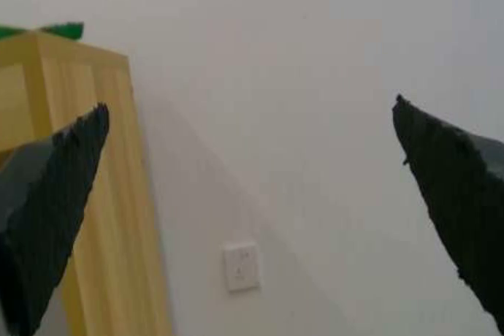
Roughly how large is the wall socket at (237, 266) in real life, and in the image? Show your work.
Actual size ≈ 8.3 cm
Edge pixels: (225, 268), (258, 264)
Size in pixels = sqrt((258 - 225)^2 + (268 - 264)^2) = 33 px
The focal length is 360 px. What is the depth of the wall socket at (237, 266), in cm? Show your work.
Distance from the camera = focal length * actual size / size in pixels = 360 * 8.3 / 33 = 90.5 cm
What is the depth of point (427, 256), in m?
0.89
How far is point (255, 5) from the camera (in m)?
0.87
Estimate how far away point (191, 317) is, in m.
0.92
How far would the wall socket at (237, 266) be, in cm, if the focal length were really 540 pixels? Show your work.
Distance from the camera = focal length * actual size / size in pixels = 540 * 8.3 / 33 = 135.8 cm
